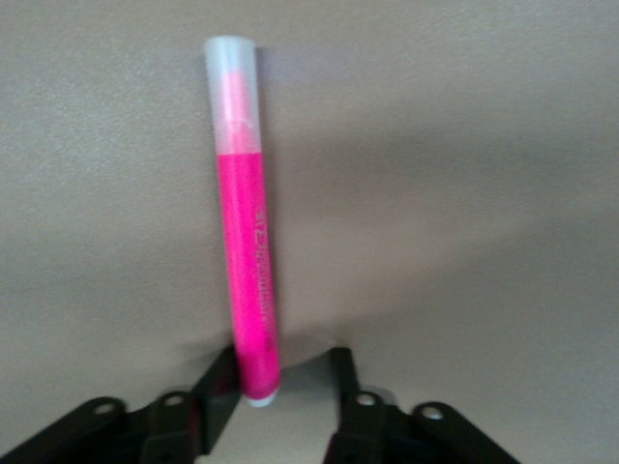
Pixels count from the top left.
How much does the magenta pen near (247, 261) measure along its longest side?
12.9 centimetres
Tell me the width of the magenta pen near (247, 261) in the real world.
1.5 centimetres
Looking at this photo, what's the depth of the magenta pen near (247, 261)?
12.6 centimetres
